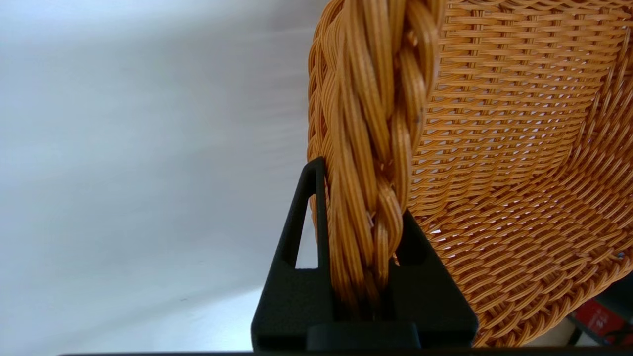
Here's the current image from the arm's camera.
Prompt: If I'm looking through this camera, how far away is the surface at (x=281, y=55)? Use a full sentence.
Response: Relative to the camera, the surface at (x=281, y=55) sits at a depth of 18.2cm.

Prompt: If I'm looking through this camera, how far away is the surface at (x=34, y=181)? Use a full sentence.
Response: Relative to the camera, the surface at (x=34, y=181) sits at a depth of 15.8cm.

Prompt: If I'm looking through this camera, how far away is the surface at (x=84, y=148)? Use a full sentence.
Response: Relative to the camera, the surface at (x=84, y=148) sits at a depth of 16.1cm.

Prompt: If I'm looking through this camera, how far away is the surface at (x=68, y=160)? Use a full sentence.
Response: Relative to the camera, the surface at (x=68, y=160) sits at a depth of 16.0cm.

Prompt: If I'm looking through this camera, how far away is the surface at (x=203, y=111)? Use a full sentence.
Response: Relative to the camera, the surface at (x=203, y=111) sits at a depth of 17.7cm.

